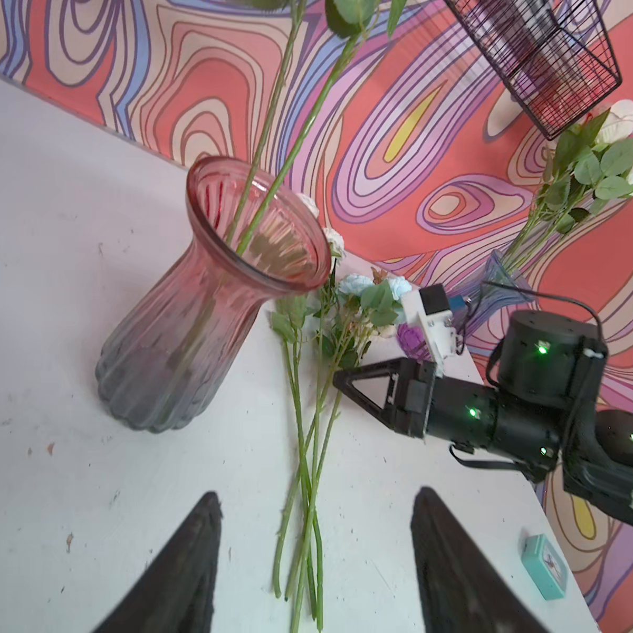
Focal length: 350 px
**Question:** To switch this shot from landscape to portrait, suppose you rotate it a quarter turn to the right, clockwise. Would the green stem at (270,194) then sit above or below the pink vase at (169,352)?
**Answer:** below

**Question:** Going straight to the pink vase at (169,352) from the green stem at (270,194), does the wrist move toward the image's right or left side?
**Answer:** left

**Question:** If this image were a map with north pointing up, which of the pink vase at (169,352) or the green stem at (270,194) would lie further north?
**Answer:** the green stem

